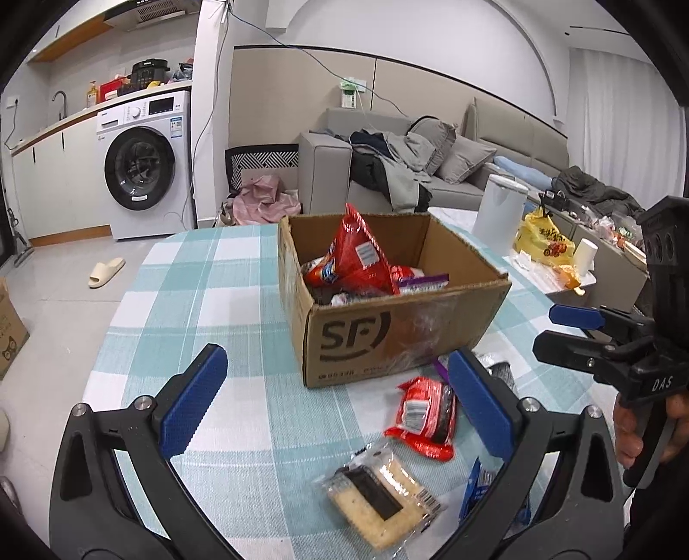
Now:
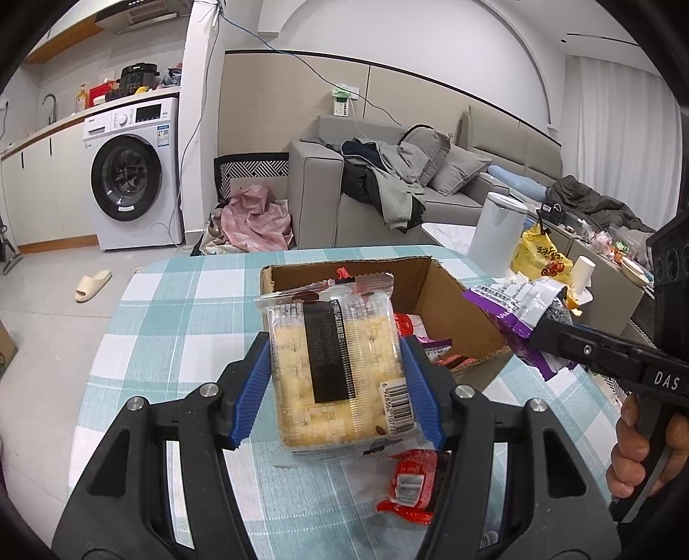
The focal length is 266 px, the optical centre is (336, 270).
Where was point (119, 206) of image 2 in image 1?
[132, 195]
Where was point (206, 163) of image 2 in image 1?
[218, 154]
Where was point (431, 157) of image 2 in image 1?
[437, 146]
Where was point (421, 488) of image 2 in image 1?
[427, 414]
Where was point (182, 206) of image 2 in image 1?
[194, 195]
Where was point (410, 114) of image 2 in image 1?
[416, 106]
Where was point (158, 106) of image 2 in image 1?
[171, 99]
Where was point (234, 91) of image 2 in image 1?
[244, 85]
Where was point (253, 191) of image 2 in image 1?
[264, 182]
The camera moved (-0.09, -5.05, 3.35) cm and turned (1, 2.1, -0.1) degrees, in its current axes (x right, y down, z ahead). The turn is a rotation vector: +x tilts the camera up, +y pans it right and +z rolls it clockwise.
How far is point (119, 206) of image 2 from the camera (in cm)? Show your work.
Match in image 1: (132, 195)
Lens distortion: too large to triangulate
Estimated depth ≈ 100.7 cm
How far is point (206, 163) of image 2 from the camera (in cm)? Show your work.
Match in image 1: (218, 154)
Lens distortion: too large to triangulate
Estimated depth ≈ 129.8 cm
